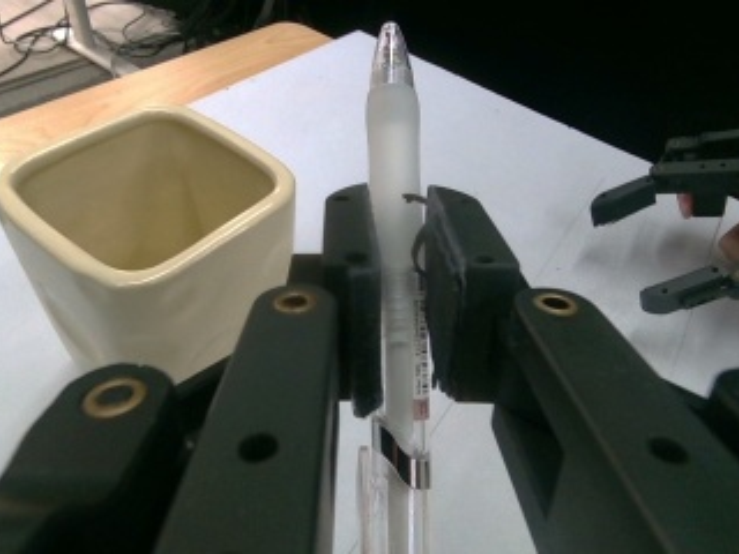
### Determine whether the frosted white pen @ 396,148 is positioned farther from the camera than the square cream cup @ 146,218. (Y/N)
N

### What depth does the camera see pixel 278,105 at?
0.420 meters from the camera.

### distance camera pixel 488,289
I'd estimate 0.083 meters.

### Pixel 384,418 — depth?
Its depth is about 0.096 meters.

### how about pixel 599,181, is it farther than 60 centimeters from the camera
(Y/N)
N

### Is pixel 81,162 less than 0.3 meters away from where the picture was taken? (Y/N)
Y

